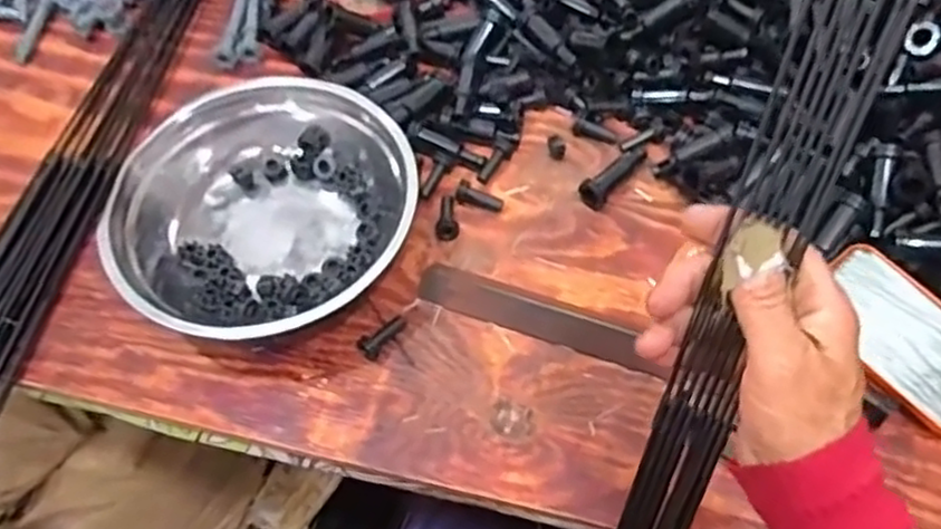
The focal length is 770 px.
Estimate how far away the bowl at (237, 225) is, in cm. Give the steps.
Endpoints: (104, 209), (416, 209)
Real span ≈ 23.2 cm
Span in pixels = 416 − 104 = 312 px
Depth = focal length × real span / span in pixels = 770 × 23.2 / 312 = 57.3 cm
